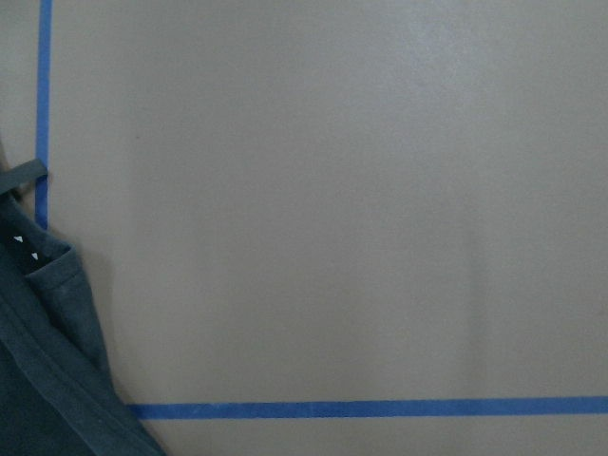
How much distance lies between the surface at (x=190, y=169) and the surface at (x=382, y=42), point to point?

The distance is about 15.7 centimetres.

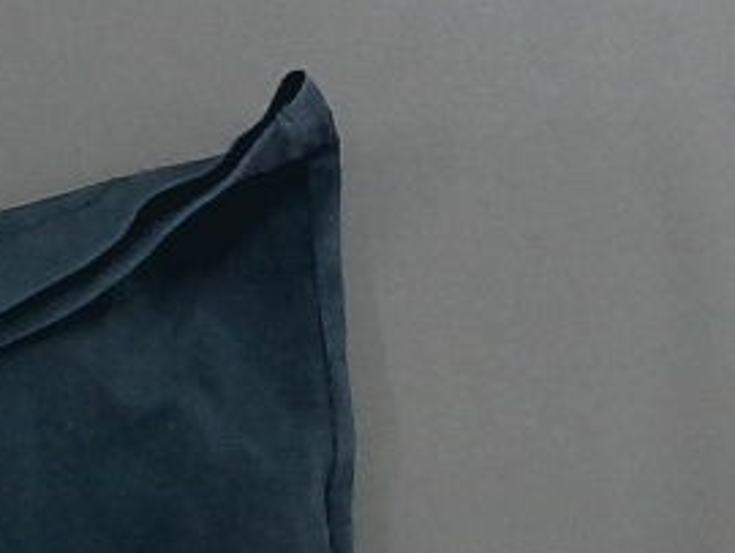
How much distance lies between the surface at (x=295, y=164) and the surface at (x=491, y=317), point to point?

The distance is about 5.8 centimetres.

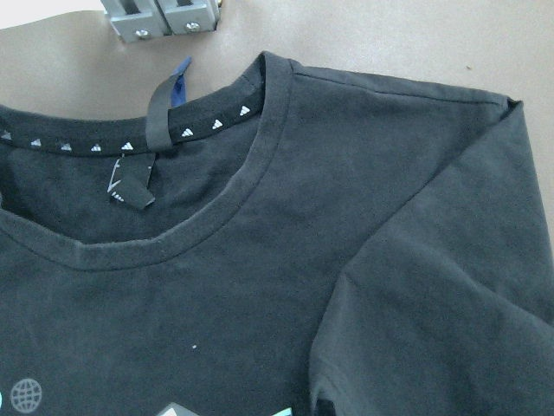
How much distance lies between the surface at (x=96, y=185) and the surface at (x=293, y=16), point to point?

The distance is about 16.7 centimetres.

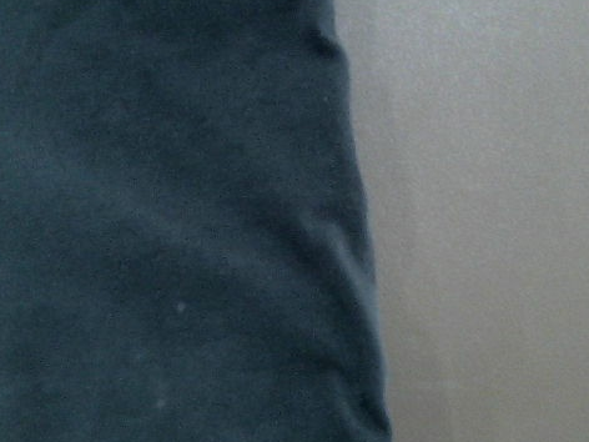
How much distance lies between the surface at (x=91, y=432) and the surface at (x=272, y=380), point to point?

The distance is about 5.3 centimetres.

